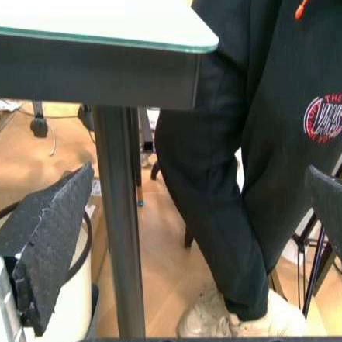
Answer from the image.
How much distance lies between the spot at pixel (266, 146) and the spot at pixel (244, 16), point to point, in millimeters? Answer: 174 millimeters.
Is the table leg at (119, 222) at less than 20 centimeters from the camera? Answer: No.
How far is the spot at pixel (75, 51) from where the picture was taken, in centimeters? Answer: 18.6 centimeters.
